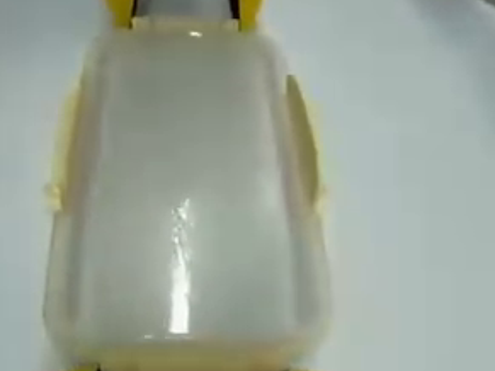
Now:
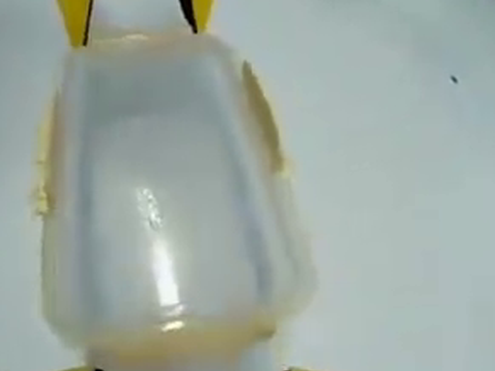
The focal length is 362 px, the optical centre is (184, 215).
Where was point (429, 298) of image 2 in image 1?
out of view
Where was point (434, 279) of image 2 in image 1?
out of view
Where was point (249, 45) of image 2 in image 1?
out of view
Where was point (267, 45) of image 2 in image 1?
out of view
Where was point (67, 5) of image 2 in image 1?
moved
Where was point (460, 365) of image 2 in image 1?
out of view
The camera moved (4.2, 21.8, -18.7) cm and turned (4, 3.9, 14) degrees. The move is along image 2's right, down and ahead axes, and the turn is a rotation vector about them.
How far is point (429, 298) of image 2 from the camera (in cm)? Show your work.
In image 1: out of view, so can't triangulate
Estimated depth ≈ 19.6 cm
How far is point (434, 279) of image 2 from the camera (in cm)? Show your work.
In image 1: out of view, so can't triangulate
Estimated depth ≈ 20.2 cm
